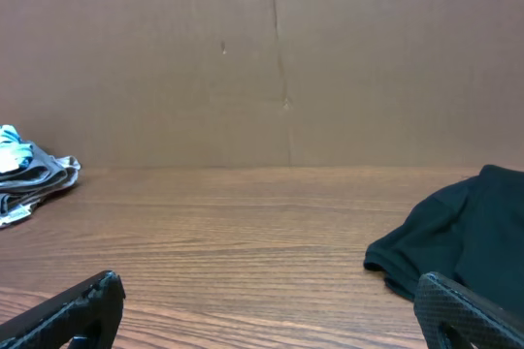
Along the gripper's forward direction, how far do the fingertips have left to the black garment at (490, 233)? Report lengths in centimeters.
Something like 23.6 cm.
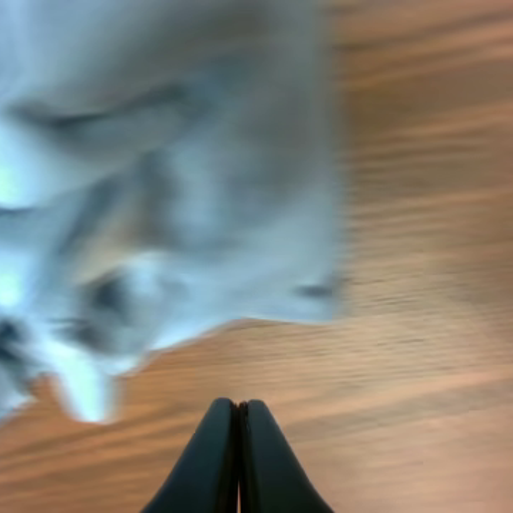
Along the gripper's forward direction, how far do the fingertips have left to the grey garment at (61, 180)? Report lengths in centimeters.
Something like 6.2 cm.
